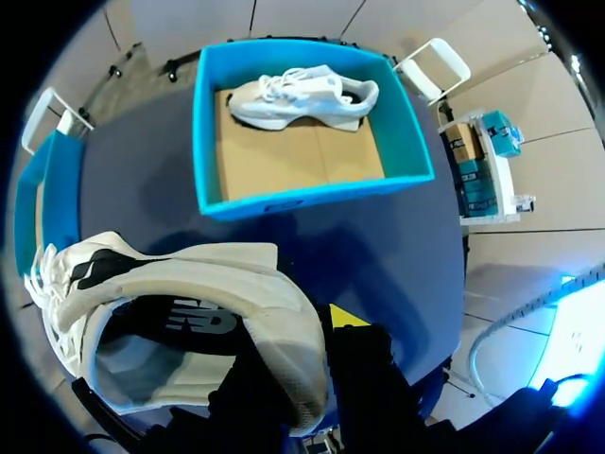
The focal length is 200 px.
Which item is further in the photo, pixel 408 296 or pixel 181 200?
pixel 408 296

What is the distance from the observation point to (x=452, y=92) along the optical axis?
58.02 inches

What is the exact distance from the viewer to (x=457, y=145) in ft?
3.552

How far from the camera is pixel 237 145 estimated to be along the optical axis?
13.04 inches

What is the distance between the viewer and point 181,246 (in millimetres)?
304

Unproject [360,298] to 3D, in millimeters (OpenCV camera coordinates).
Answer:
(98, 144, 412)

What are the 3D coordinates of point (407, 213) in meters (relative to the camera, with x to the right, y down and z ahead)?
(0.229, -0.048, 0.458)

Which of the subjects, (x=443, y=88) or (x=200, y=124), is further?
(x=443, y=88)

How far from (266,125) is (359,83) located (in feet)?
0.678

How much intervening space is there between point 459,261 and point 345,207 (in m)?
0.468

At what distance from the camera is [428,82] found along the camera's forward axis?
3.506 feet

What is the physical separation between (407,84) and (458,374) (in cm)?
310.8

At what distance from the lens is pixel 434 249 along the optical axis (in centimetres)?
49.0

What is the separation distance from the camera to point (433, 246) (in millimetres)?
489

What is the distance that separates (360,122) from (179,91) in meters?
0.435

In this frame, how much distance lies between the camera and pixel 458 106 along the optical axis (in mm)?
1526

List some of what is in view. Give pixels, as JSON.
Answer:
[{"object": "shoe", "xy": [188, 285]}]
